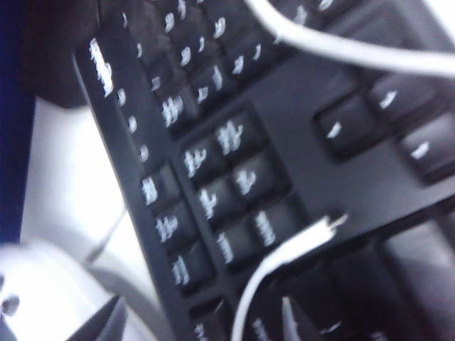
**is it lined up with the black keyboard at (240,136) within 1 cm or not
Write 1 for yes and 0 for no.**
0

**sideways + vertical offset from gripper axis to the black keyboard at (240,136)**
1.2 cm to the right; 2.9 cm up

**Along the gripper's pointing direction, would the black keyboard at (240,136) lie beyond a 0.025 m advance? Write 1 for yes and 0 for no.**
1

